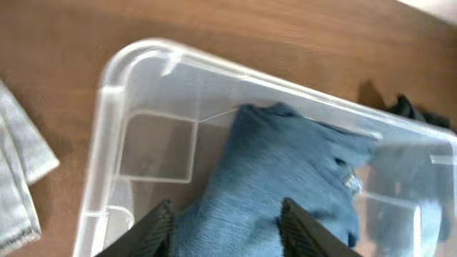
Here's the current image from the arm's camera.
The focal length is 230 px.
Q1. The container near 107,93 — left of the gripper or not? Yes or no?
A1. yes

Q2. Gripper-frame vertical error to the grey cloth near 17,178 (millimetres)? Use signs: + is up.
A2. -46

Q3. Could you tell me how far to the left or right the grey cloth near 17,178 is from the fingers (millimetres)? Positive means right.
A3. -173

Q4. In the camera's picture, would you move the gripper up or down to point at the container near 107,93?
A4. up

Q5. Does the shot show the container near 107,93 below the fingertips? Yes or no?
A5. no

